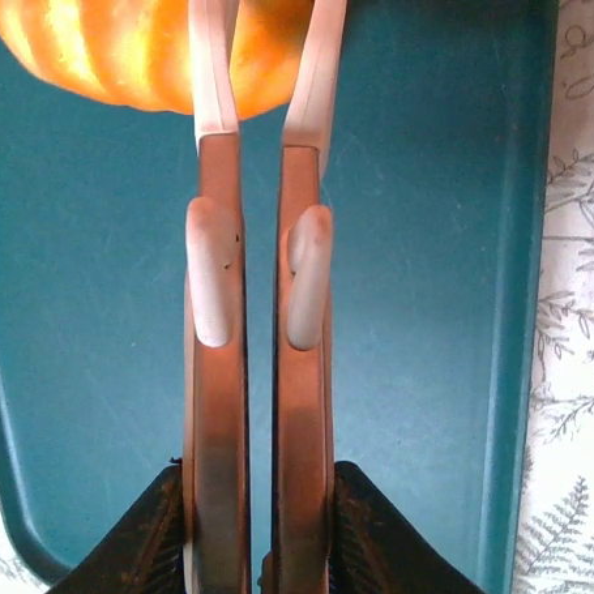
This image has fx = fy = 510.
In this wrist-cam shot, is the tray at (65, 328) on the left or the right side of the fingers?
Left, no doubt.

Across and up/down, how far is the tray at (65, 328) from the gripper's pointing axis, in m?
The gripper should go 0.093 meters left and 0.046 meters down.

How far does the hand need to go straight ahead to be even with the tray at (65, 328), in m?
Approximately 0.150 meters.

